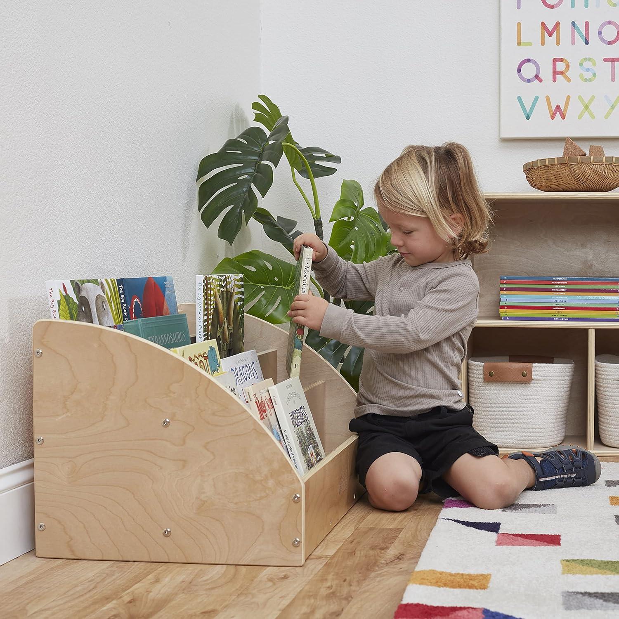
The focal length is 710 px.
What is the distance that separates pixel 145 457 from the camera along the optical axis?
104cm

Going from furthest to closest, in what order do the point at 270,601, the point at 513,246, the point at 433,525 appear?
the point at 513,246 → the point at 433,525 → the point at 270,601

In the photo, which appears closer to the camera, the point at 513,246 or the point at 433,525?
the point at 433,525

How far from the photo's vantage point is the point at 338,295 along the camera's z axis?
1.63 m

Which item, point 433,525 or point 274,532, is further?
point 433,525

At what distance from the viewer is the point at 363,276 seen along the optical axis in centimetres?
160

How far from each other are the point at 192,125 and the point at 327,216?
0.64 metres

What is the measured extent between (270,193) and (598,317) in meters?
1.03

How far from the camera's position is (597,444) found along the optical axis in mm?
1956

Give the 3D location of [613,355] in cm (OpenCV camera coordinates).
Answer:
(89, 13, 209)

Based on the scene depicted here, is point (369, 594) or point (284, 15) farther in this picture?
point (284, 15)

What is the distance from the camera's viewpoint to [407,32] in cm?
218

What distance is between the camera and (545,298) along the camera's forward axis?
1926 mm

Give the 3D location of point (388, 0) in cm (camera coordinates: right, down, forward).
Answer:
(24, -95, 219)

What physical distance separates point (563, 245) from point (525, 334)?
29 centimetres

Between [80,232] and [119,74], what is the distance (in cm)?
35

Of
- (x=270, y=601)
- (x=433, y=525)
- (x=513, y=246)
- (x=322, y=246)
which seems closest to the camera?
(x=270, y=601)

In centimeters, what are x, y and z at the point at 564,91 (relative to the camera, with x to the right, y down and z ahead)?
(74, -63, 207)

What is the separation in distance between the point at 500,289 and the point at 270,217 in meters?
0.67

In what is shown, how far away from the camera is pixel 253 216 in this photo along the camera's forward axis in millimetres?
1883

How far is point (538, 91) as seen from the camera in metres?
2.08

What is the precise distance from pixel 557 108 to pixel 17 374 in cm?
167

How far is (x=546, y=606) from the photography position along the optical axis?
32.1 inches
